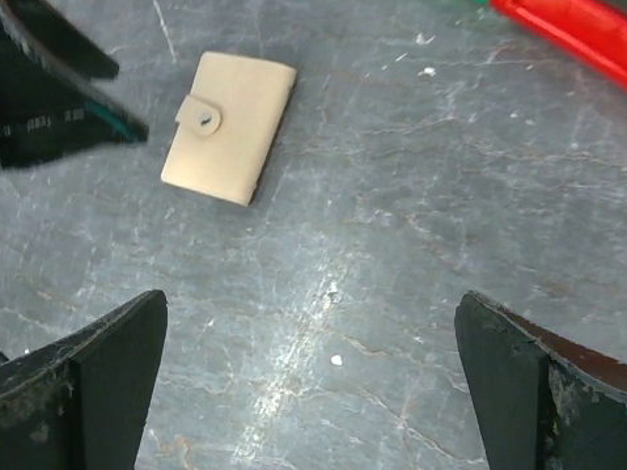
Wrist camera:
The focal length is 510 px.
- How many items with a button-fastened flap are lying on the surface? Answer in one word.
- One
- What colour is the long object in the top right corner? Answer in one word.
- Red
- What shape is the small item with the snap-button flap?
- Rectangular with rounded corners
- Checking alignment with the spot located at (229, 142): does the arm go left or right?
- That's left.
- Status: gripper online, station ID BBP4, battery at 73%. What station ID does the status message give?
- BBP4
